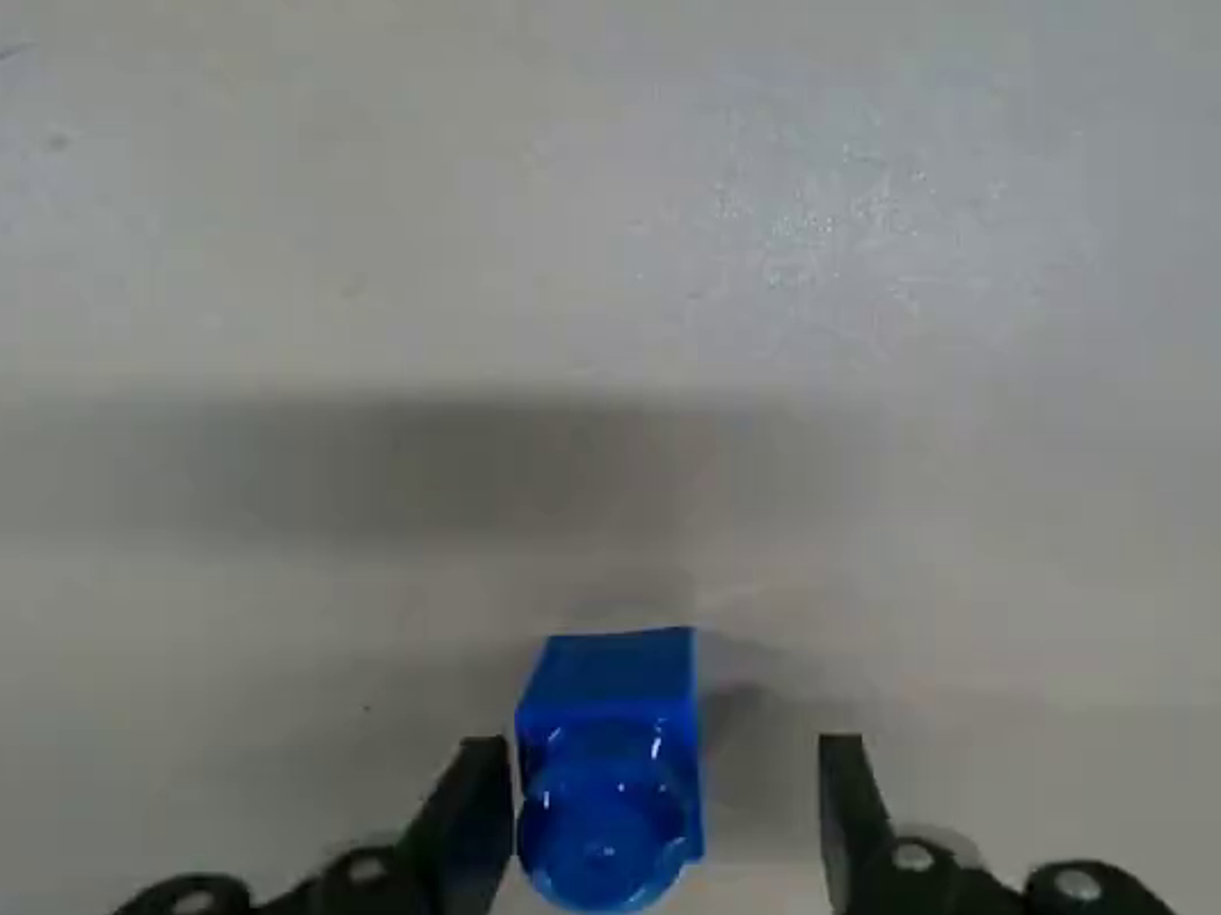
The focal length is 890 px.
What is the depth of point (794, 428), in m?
0.18
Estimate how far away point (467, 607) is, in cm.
18.0
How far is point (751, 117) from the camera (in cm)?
16.9
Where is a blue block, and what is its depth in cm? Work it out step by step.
Pixel: (607, 774)
Edge pixels: (520, 774), (701, 770)
Span in the image = √((701 - 520)² + (774 - 770)²) = 181 px
Physical span ≈ 2.9 cm
Distance = focal length · physical span / span in the image = 890 · 2.9 / 181 = 14.3 cm
